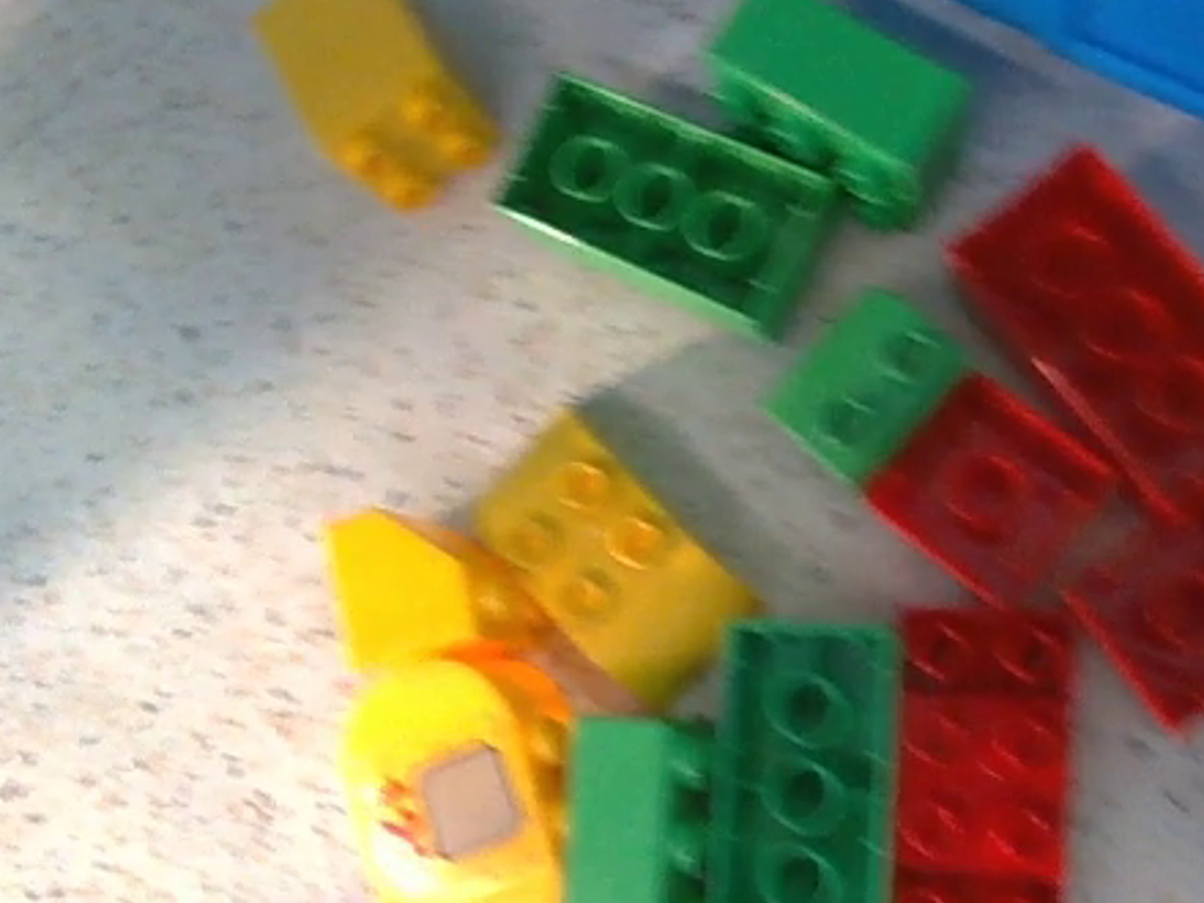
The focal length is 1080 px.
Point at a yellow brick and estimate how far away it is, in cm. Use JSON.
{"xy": [370, 88], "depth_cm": 22.1}
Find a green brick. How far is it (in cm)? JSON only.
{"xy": [882, 368], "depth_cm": 19.0}
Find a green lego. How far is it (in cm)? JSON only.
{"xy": [669, 203], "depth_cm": 21.8}
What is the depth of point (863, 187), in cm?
20.2
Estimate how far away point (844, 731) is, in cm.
19.7
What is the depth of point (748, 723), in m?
0.20
